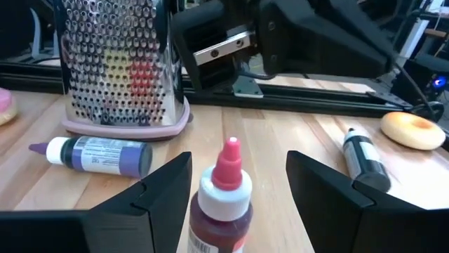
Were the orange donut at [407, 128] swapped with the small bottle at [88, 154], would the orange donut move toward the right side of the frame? no
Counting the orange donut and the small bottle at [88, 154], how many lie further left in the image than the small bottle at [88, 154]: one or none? none
